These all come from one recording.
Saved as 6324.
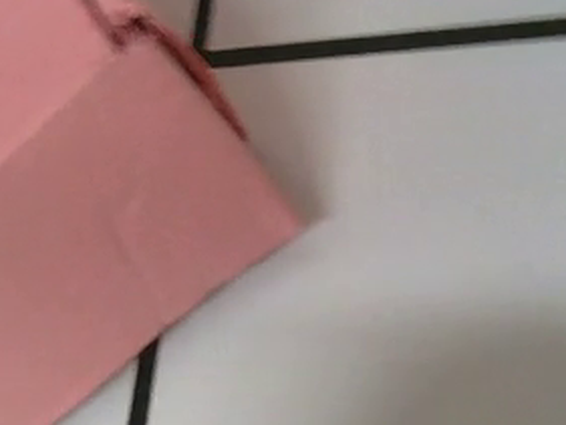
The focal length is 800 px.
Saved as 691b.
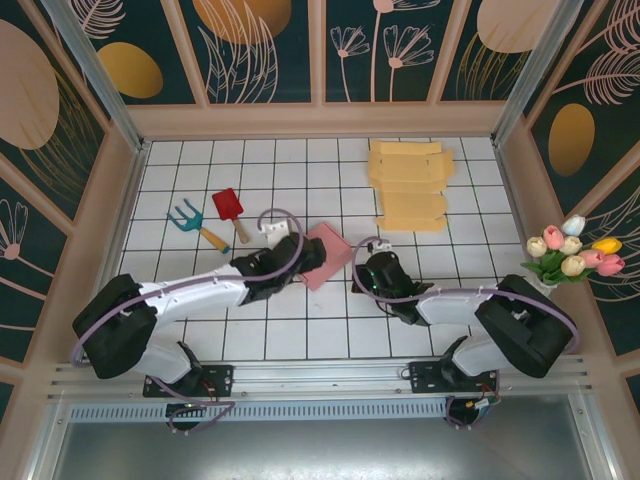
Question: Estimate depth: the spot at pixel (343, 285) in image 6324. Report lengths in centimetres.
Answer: 12.7

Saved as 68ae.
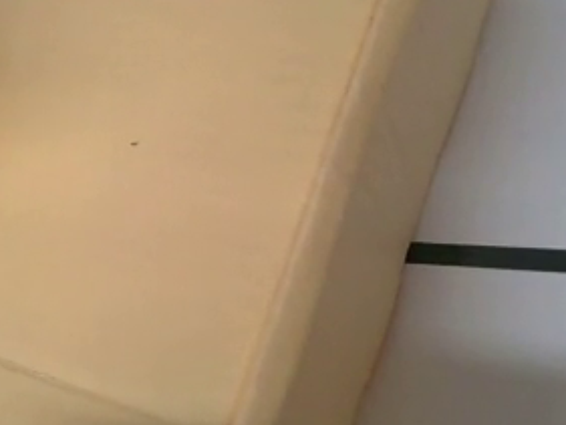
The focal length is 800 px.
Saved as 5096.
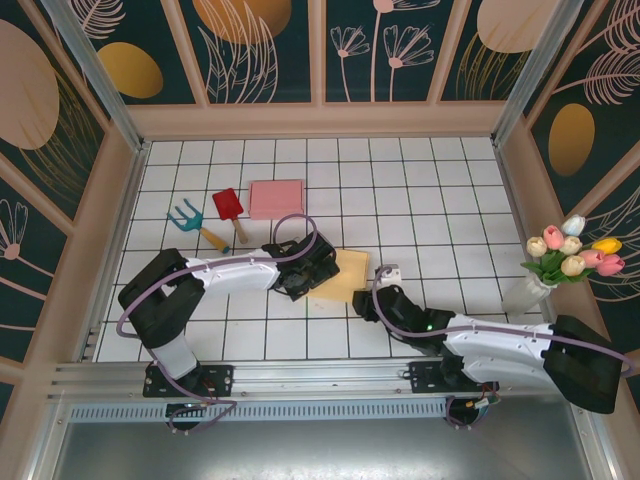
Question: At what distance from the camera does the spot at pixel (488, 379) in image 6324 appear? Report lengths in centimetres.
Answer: 11.6

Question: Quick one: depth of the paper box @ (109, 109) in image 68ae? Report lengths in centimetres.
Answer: 12.3

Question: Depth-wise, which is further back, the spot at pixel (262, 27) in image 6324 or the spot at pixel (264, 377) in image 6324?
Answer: spot at pixel (262, 27) in image 6324

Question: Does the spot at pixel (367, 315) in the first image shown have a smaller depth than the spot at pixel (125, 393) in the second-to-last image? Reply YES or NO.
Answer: NO

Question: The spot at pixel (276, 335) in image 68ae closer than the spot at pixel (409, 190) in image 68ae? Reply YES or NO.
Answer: YES

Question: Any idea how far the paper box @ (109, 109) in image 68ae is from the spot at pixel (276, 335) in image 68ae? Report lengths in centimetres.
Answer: 4.6

